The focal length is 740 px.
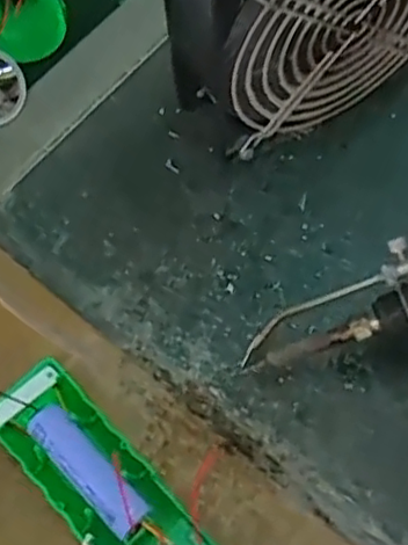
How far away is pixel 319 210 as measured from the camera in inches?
15.69

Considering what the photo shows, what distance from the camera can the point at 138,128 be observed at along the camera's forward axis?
0.414 meters

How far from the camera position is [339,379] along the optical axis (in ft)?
1.191

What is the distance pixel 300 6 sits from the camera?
0.307 meters

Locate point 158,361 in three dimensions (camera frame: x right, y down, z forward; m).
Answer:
(-0.023, 0.044, 0.366)

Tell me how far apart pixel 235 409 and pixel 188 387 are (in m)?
0.025

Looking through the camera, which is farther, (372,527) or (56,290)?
(56,290)

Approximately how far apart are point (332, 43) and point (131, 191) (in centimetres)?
13.1

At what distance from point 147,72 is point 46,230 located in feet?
0.367

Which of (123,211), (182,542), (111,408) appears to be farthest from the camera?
(123,211)

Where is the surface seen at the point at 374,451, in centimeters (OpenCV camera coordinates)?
(7.9, 8.3, 34.9)

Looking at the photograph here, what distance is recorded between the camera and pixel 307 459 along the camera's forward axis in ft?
1.141

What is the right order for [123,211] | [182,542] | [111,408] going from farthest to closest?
[123,211] → [111,408] → [182,542]

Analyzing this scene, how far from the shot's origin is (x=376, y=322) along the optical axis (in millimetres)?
323

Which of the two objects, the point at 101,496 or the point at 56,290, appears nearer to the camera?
the point at 101,496

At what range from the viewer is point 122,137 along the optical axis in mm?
411

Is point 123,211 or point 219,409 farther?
point 123,211

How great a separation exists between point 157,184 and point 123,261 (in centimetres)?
4.8

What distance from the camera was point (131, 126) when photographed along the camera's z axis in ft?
1.357

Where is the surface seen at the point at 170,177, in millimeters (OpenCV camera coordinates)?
(-18, -52, 405)

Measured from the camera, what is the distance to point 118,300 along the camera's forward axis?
38.0 cm

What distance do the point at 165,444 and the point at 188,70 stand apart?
18.5 centimetres
